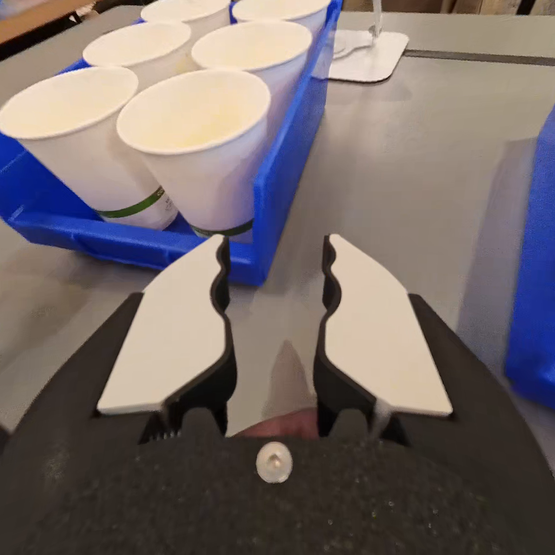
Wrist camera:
Input: How far are the spot at 441,544 and the spot at 174,295 from each other? I need it in cm.
Output: Roughly 7.9 cm.
Input: What distance separates the spot at 403,148 from the camera? I need it in cm.
Output: Roughly 29.6 cm.
Input: What distance separates the spot at 315,7 from the camera? I need it in cm.
Output: Roughly 23.6 cm.
Input: I'm wondering how far the spot at 431,59 is from the spot at 494,99. I need it in cm.
Output: Roughly 12.6 cm.
Input: Work out how far the spot at 100,98 is from the spot at 403,148. I need it in cm.
Output: Roughly 27.2 cm.
